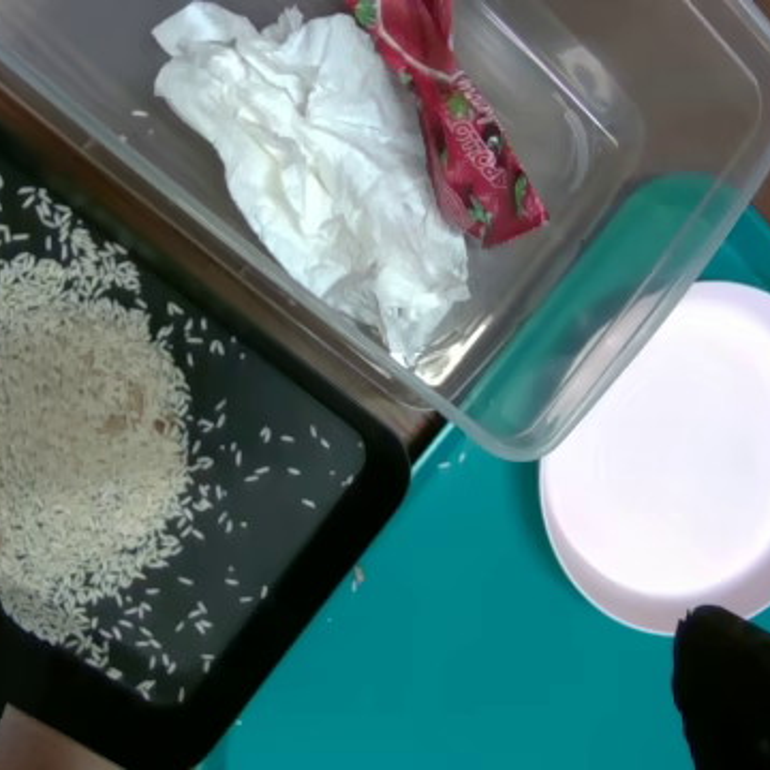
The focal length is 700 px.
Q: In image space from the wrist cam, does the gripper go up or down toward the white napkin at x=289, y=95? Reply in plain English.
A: In the wrist camera frame, the gripper points at the white napkin at x=289, y=95 by going up.
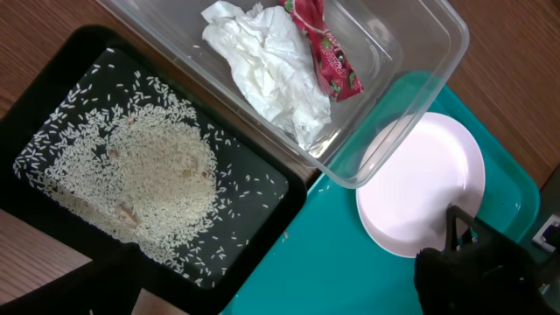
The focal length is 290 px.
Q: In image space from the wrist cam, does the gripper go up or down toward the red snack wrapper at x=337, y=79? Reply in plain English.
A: In the wrist camera frame, the gripper points at the red snack wrapper at x=337, y=79 by going up.
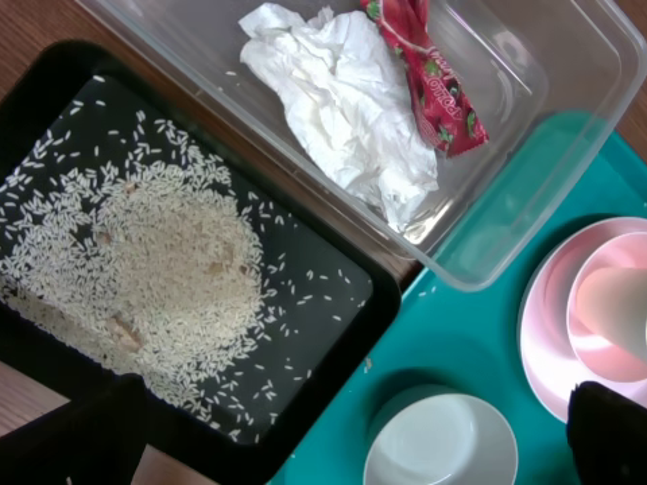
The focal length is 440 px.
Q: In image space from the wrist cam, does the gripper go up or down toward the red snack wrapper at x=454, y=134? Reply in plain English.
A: In the wrist camera frame, the gripper points at the red snack wrapper at x=454, y=134 by going up.
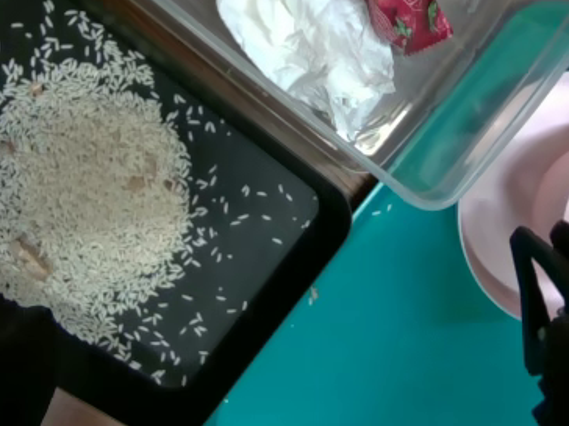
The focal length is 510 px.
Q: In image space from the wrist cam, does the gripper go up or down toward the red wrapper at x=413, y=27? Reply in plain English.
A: In the wrist camera frame, the gripper points at the red wrapper at x=413, y=27 by going up.
